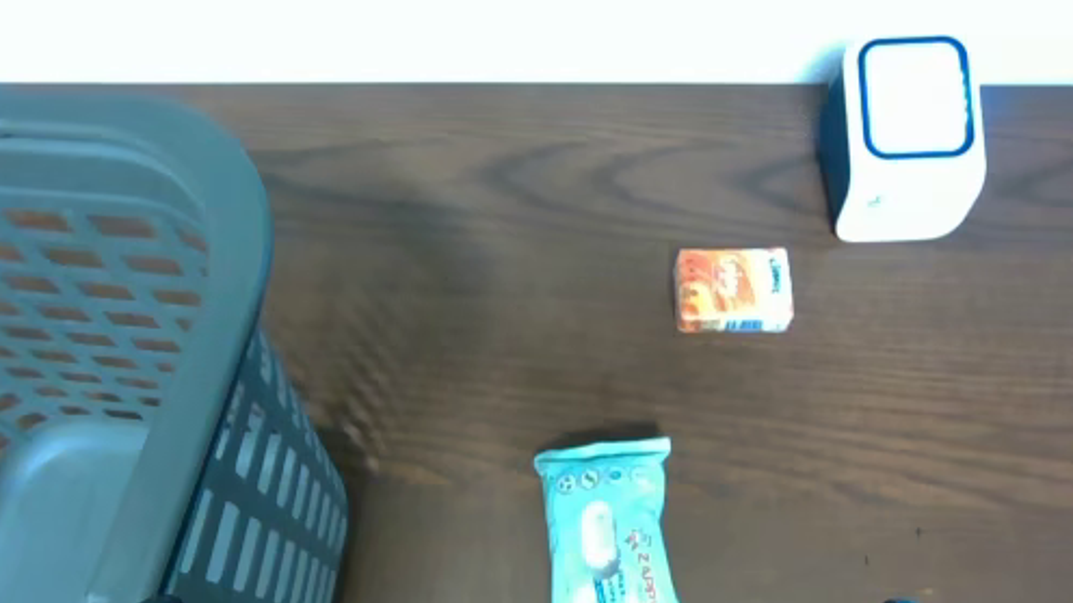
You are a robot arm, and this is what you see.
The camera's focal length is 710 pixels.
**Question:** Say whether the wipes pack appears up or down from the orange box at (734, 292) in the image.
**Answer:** down

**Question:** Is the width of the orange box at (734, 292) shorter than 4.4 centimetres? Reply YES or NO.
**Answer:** NO

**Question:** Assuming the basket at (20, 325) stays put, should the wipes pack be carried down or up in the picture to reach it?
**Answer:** up

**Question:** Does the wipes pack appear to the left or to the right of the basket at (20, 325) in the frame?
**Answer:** right

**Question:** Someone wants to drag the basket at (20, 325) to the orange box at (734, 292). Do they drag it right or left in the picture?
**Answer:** right

